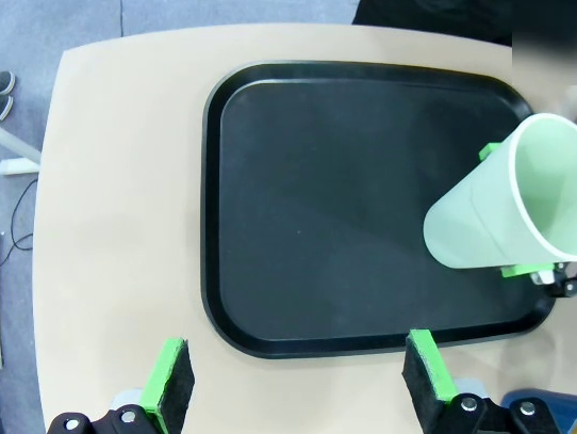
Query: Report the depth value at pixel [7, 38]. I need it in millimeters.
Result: Roughly 1374 mm from the viewpoint.
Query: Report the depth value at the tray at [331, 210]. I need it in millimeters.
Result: Roughly 336 mm from the viewpoint.
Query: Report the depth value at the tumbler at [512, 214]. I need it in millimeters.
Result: Roughly 182 mm from the viewpoint.
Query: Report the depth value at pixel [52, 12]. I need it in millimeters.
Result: Roughly 1400 mm from the viewpoint.
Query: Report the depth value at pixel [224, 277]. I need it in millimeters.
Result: Roughly 322 mm from the viewpoint.
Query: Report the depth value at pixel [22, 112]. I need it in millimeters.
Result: Roughly 1298 mm from the viewpoint.
